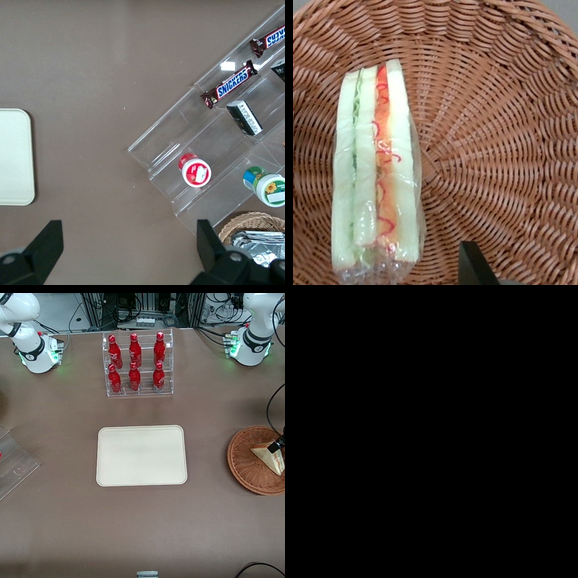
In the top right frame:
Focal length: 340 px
Operator: Now determine: the point at <514, 26> or the point at <404, 176>, which is farther from the camera?
Robot: The point at <514, 26>
Operator: How far from the sandwich at <374, 177> is the point at <336, 8>?
Robot: 12.3 cm
Operator: I want to know how far the point at <455, 233> is from the point at <392, 259>.
Robot: 13.1 cm
